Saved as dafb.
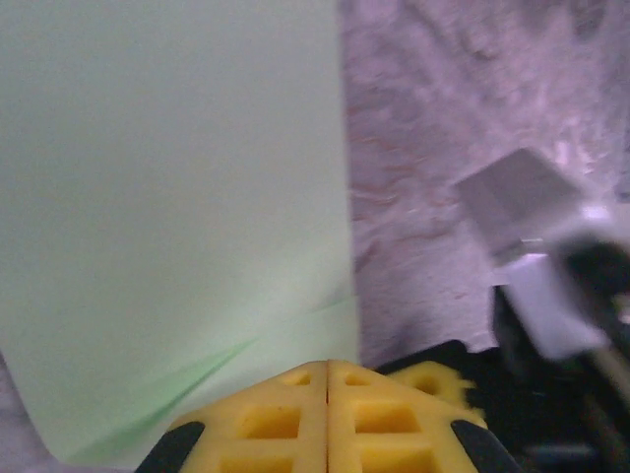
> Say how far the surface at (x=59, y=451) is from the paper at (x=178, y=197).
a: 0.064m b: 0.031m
a
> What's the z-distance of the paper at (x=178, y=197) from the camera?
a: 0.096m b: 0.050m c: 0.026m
a
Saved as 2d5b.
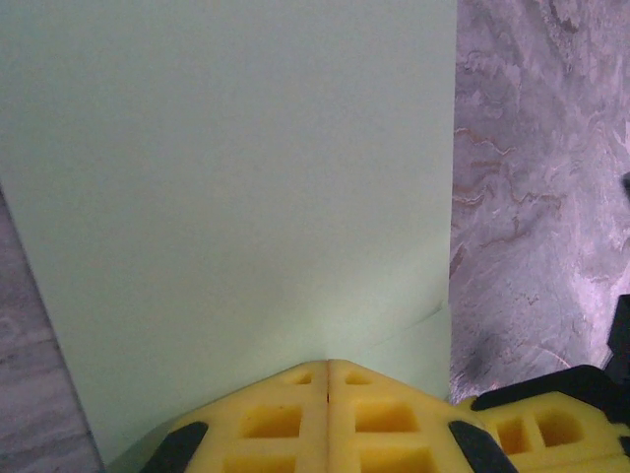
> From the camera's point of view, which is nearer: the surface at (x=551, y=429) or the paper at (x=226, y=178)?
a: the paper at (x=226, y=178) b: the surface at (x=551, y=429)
a
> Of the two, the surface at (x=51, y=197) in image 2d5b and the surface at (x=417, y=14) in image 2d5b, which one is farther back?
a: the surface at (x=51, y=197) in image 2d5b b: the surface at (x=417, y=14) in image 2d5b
b
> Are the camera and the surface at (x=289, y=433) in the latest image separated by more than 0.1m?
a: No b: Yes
a
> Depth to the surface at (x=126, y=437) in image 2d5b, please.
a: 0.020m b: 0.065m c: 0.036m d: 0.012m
b
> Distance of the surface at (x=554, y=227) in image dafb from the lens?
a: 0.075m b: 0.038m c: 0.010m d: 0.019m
a
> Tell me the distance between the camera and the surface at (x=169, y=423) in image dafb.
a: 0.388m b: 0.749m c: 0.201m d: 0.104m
d
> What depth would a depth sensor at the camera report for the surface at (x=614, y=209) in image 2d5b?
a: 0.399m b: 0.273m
b
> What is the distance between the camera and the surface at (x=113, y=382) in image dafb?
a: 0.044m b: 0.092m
b
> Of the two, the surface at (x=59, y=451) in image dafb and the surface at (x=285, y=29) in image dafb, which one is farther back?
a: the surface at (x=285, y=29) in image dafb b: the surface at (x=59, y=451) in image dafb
a
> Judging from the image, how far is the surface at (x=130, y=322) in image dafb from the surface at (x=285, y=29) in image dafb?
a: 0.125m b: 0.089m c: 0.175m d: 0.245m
b
